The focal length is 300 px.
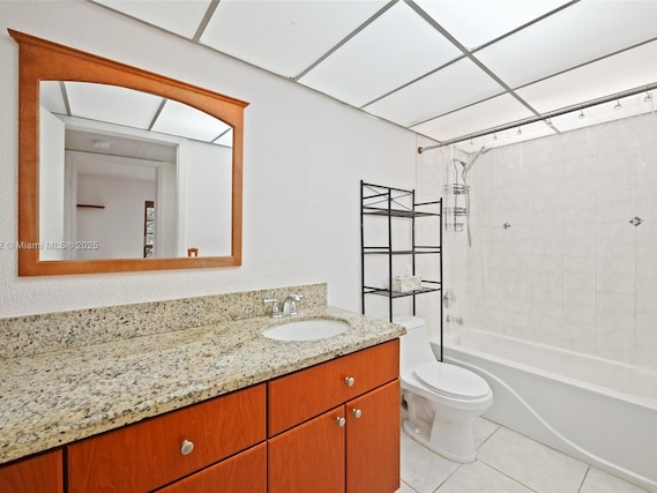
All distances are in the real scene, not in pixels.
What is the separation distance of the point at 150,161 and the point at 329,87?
1.05 meters

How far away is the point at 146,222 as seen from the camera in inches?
50.1

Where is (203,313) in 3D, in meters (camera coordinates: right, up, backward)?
(-0.57, -0.31, -1.35)

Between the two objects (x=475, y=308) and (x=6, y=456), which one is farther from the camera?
(x=475, y=308)

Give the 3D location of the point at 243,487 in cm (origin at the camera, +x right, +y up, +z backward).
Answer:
(-26, -72, -88)

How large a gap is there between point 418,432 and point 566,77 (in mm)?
2273

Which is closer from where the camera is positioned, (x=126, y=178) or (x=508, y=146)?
(x=126, y=178)

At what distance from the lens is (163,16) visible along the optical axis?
3.86 feet

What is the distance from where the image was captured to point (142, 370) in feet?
2.89

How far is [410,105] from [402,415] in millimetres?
2145

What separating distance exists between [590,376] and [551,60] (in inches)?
82.9

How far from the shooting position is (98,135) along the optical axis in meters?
1.17

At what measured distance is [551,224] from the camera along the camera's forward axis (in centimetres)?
245

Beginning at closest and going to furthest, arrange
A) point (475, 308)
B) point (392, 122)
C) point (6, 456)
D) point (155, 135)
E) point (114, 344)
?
point (6, 456) → point (114, 344) → point (155, 135) → point (392, 122) → point (475, 308)

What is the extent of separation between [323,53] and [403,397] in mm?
2261

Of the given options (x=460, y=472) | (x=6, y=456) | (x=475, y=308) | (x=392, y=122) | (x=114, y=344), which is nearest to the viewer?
(x=6, y=456)

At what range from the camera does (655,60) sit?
1.52 meters

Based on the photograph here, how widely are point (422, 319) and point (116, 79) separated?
7.76ft

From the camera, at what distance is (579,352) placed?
2303 mm

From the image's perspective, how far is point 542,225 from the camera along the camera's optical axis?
2.50 m

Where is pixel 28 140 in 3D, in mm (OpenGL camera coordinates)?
(-1051, 371, -1011)

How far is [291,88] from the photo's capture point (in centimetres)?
168

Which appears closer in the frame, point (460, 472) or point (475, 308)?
point (460, 472)
